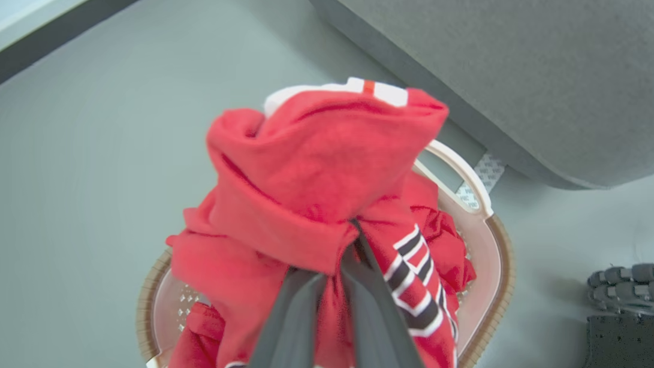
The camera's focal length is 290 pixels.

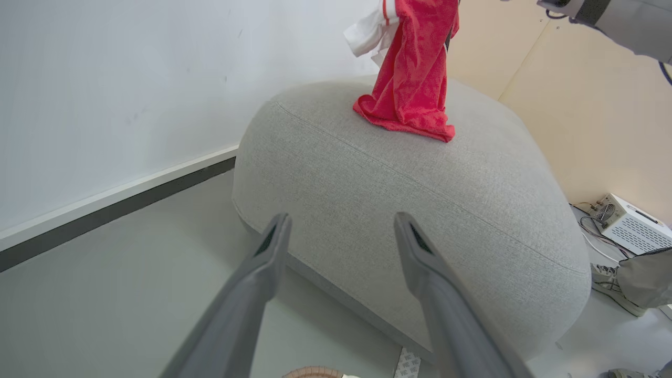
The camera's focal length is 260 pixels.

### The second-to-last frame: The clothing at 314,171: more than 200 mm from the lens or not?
Nope

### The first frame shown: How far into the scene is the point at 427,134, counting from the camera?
In camera coordinates, the point at 427,134 has a depth of 82 mm.

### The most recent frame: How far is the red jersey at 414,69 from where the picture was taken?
Relative to the camera, the red jersey at 414,69 sits at a depth of 329 mm.

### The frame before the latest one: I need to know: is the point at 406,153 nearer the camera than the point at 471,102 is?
Yep

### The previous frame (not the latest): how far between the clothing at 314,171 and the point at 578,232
The direct distance between the clothing at 314,171 and the point at 578,232 works out to 555 mm.

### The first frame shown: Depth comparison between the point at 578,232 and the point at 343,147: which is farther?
Comparing how far the point at 578,232 and the point at 343,147 are from the camera, the farther is the point at 578,232.

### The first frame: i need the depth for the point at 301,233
The point at 301,233 appears at a camera distance of 77 mm.

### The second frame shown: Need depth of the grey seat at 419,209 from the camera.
The grey seat at 419,209 appears at a camera distance of 327 mm.

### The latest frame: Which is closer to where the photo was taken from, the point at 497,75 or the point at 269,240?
The point at 497,75 and the point at 269,240 differ in depth, and the closer of them is the point at 269,240.

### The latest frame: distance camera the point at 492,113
In camera coordinates, the point at 492,113 has a depth of 615 mm.

